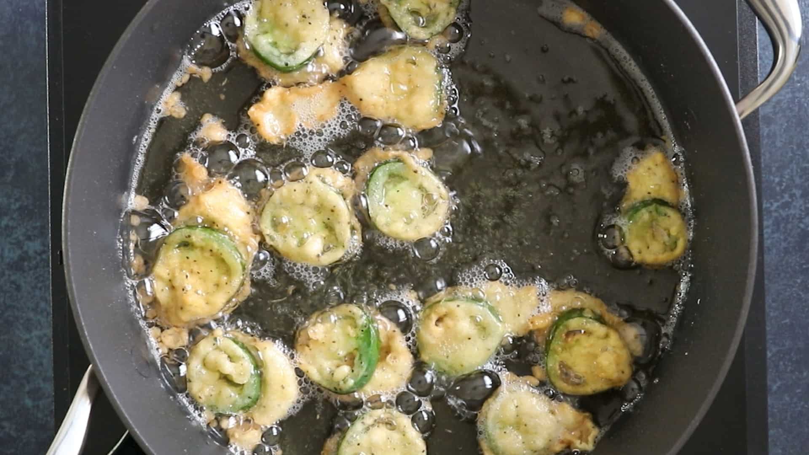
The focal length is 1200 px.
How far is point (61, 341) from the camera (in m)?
0.454
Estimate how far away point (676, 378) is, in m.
0.451
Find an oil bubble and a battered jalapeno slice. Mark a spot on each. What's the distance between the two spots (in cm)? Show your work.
Oil bubble: pixel (473, 389), depth ≈ 45.7 cm
Battered jalapeno slice: pixel (399, 87), depth ≈ 45.3 cm
Gap across the image ≈ 11.8 cm
Depth gap = 45.7 - 45.3 = 0.4 cm
Distance = sqrt(gap across the image^2 + depth gap^2) = sqrt(11.8^2 + 0.4^2) = 11.8 cm
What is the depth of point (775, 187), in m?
0.482
